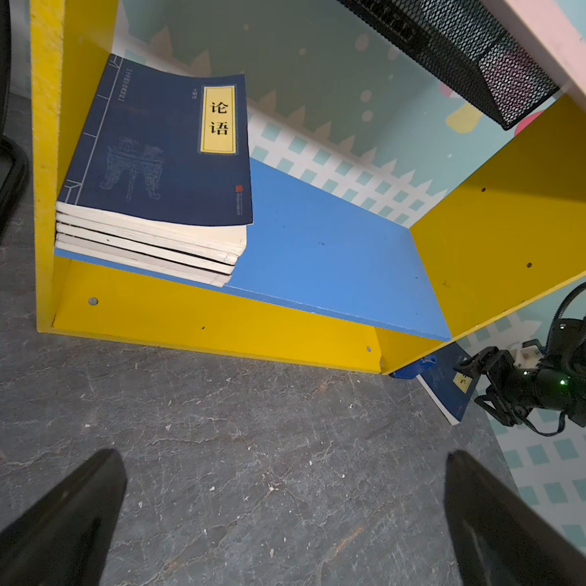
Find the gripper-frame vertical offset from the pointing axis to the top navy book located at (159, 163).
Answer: 2.0 inches up.
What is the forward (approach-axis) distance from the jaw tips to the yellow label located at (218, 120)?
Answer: About 10.6 inches.
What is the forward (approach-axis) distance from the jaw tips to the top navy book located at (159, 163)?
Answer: About 8.2 inches.
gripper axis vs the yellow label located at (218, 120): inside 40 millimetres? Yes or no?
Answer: no
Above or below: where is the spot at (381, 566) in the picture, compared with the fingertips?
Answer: Below.
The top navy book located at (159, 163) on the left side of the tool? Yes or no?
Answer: yes
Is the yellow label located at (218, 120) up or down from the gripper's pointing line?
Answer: Up.
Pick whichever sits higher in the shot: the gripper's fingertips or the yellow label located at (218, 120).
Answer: The yellow label located at (218, 120).
